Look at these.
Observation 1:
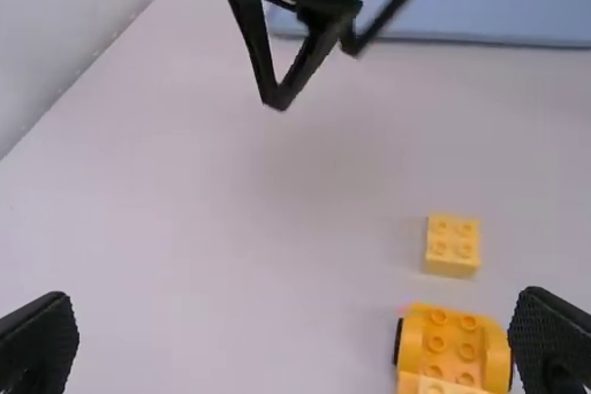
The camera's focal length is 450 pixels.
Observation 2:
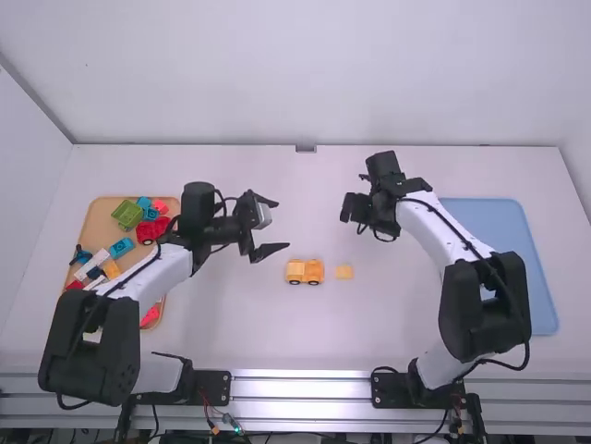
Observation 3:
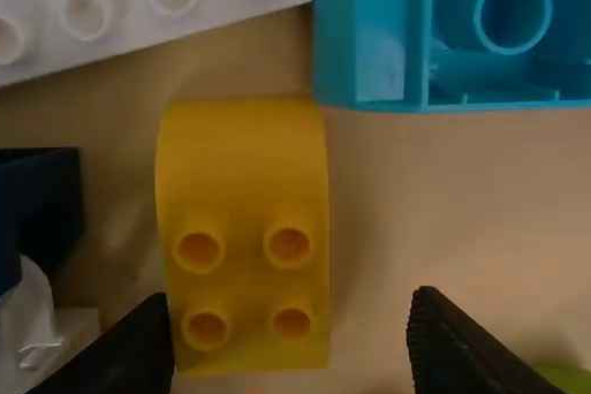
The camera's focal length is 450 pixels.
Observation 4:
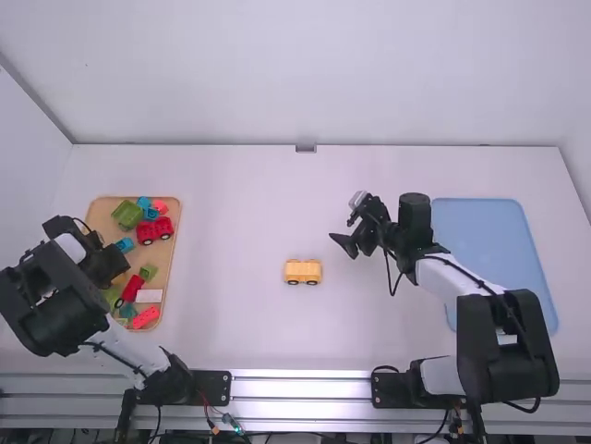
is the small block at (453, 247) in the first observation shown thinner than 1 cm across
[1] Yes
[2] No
2
